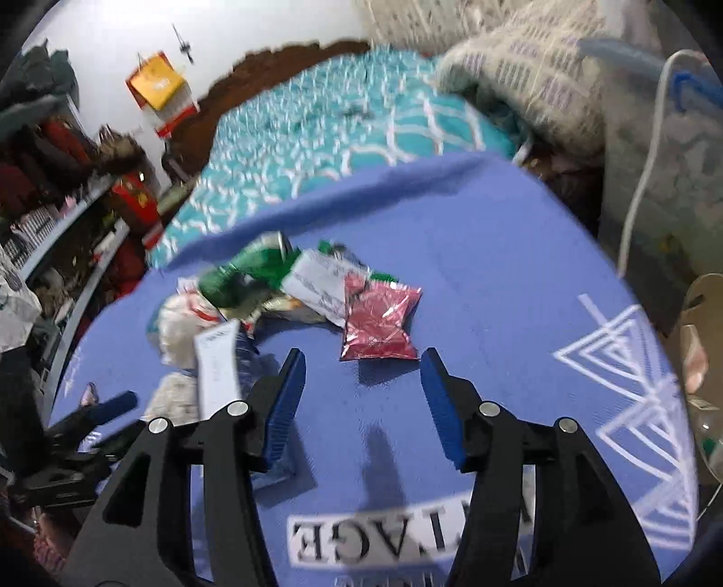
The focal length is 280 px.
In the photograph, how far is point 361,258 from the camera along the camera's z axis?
28.1 cm

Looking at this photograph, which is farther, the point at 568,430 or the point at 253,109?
the point at 253,109

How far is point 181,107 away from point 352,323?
2.23 m

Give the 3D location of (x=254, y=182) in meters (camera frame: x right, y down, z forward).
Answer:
(-0.292, -0.296, 0.684)

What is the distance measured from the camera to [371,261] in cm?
27.3

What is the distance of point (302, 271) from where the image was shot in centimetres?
22.3

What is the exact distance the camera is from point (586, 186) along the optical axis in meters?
0.33

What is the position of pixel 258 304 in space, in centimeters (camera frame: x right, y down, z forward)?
(-9.5, 1.3, 24.7)

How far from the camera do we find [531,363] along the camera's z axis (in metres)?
0.15

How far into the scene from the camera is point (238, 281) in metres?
0.25

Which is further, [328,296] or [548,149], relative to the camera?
[548,149]

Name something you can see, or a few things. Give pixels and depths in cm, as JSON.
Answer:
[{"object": "red wrapper", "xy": [380, 323], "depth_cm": 20.0}]

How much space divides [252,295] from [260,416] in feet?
0.64

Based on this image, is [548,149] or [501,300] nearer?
[501,300]

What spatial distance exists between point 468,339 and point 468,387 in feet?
0.32

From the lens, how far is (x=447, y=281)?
0.724ft

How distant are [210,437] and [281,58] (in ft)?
7.26

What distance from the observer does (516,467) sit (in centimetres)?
5.0
